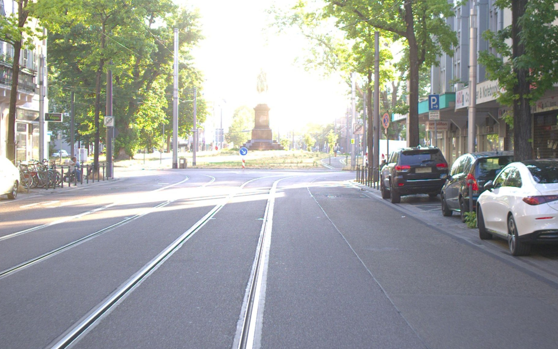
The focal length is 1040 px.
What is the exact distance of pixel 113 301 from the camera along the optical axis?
10.7m

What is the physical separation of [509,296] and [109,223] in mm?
12068

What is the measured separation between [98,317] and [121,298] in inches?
44.7

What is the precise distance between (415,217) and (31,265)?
13.7 metres

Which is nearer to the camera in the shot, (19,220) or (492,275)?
(492,275)

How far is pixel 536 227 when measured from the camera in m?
15.6

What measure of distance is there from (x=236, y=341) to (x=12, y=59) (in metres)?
42.1

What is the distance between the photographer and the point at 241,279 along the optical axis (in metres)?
12.7

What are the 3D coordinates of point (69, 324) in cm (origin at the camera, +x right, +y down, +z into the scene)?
(-187, 133, 932)

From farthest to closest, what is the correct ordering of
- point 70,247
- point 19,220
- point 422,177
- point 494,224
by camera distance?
point 422,177
point 19,220
point 494,224
point 70,247

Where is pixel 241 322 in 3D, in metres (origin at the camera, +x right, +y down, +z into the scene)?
(-0.35, 1.34, 9.56)

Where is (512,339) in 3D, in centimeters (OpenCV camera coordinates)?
(199, 139, 893)

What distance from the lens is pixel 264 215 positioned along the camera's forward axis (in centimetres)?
2568

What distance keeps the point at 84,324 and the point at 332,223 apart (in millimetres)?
13641

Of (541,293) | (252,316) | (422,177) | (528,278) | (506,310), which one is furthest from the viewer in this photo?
(422,177)

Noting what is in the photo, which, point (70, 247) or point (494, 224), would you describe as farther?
point (494, 224)

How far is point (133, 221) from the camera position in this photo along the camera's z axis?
23.3 metres

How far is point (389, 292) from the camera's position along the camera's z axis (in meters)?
11.6

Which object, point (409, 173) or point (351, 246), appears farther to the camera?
point (409, 173)

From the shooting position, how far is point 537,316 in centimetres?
1018

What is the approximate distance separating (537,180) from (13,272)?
26.4 ft

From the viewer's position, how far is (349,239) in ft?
60.8

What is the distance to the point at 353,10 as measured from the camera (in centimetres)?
3741
